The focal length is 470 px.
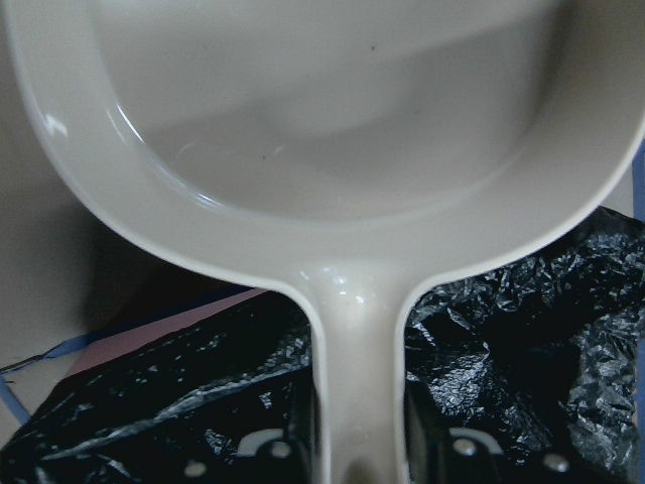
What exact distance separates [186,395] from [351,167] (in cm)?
13.0

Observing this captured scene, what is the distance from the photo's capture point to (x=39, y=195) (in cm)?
28.2

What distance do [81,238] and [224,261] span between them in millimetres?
186

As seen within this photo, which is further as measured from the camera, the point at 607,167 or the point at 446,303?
the point at 446,303

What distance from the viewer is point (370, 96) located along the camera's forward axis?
20.2cm

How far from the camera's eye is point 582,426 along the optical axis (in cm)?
28.1

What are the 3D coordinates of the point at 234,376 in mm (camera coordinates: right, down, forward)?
(-43, 64, 221)

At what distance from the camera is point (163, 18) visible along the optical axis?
0.189 m

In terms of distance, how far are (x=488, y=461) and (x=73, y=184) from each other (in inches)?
5.52

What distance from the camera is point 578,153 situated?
16.9 centimetres

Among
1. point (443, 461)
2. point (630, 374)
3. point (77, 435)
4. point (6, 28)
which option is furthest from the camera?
point (630, 374)

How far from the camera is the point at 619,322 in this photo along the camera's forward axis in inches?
9.98

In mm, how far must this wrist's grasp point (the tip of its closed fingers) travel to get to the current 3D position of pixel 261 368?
73

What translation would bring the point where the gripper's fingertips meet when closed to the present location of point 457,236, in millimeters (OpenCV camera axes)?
(37, -60, 13)

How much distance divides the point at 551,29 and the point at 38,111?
19.7cm

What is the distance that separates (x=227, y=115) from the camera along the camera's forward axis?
20.0cm

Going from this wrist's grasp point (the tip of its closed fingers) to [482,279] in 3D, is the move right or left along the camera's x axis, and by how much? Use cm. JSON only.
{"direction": "right", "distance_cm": 6.5}

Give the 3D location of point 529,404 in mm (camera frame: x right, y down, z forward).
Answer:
(133, 106, 305)

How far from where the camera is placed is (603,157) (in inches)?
6.22

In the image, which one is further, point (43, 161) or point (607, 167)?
point (43, 161)

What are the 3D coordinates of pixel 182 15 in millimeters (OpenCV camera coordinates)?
(-57, -92, 190)

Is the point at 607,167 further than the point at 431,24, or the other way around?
the point at 431,24

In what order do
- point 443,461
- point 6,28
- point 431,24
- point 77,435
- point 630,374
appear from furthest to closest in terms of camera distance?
point 630,374 → point 77,435 → point 431,24 → point 6,28 → point 443,461

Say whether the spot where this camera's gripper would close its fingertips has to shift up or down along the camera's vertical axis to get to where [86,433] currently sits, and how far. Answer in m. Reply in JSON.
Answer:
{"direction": "down", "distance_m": 0.032}

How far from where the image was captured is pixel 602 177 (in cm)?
15.3

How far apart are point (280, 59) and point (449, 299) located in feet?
0.439

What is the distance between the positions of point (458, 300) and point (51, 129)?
0.184 m
